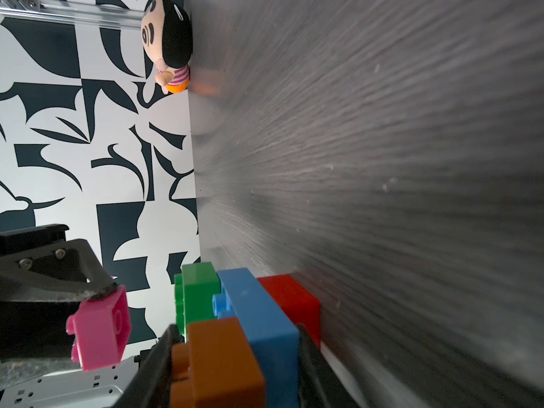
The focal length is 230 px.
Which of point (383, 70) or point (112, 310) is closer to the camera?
point (383, 70)

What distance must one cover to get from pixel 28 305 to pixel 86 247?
50 mm

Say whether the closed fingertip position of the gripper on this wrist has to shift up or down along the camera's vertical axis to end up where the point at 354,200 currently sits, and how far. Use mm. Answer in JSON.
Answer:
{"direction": "up", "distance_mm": 52}

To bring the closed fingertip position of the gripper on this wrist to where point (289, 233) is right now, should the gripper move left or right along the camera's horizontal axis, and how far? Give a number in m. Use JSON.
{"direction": "right", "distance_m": 0.021}

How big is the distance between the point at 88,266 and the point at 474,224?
19.7 cm

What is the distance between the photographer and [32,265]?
130mm

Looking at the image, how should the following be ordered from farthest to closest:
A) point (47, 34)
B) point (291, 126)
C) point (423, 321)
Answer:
point (47, 34), point (291, 126), point (423, 321)

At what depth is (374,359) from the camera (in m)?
0.079

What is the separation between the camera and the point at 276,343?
8.0 cm

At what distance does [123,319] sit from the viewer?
12.9 centimetres

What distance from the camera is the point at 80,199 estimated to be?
597 mm

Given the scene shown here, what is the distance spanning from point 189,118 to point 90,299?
0.671m

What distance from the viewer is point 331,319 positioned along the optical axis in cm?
9.9

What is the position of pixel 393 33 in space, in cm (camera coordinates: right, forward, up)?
(3.0, 6.3, 4.0)

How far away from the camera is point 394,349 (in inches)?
2.84

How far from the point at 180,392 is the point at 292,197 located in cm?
8.6

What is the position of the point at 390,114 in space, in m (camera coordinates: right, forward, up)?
(0.031, 0.065, 0.022)

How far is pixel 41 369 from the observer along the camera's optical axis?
4.82 inches

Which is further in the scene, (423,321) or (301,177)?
(301,177)

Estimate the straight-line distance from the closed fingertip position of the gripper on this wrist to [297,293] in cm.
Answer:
3.3

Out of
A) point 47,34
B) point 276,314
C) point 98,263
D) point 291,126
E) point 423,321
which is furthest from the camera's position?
point 47,34

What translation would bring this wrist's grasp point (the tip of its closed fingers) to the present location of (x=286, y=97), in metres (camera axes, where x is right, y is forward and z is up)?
(0.019, 0.021, 0.100)

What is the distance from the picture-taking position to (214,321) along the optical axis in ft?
0.276

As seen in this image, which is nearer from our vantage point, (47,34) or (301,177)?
(301,177)

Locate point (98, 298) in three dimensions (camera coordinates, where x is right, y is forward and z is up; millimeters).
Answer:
(-103, 121, -52)

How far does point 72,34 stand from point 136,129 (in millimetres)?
278

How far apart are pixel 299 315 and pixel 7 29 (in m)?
0.933
